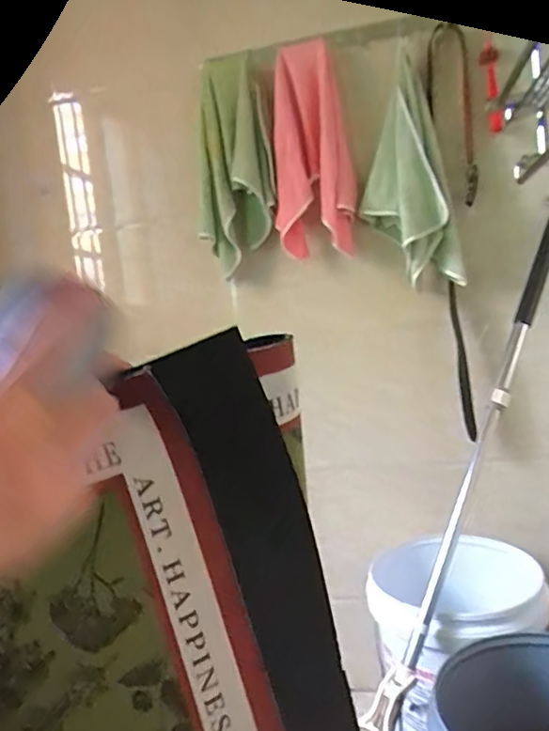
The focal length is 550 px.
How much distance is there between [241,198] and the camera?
1118mm

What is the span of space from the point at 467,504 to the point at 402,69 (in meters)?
0.892

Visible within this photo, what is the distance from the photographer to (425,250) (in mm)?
1031

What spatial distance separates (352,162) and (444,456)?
0.622m

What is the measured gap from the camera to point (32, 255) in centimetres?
130.1

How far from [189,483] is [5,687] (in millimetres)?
146

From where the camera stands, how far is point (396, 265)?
1.069 metres

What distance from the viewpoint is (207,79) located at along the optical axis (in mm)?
1102

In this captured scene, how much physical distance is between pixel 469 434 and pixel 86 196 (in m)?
1.673

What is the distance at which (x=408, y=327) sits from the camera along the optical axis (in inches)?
43.81

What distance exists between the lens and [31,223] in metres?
1.299

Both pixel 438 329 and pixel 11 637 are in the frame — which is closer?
pixel 11 637

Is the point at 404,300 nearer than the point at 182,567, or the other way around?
the point at 182,567

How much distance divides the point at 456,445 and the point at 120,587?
0.937 meters

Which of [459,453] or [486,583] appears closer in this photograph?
[486,583]

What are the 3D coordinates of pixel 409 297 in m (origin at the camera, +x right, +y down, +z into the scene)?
(0.265, -0.134, 1.082)

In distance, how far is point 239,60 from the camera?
3.522ft

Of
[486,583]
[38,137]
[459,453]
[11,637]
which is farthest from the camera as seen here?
[38,137]

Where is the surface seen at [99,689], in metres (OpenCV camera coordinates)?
(-0.100, 0.185, 0.314)

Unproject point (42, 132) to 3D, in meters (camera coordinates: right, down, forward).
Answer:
(-0.586, -0.591, 1.394)

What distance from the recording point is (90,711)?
0.311 meters

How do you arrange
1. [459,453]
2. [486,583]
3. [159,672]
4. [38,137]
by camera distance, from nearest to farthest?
[159,672], [486,583], [459,453], [38,137]

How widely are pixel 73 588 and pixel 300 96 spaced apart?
984 millimetres
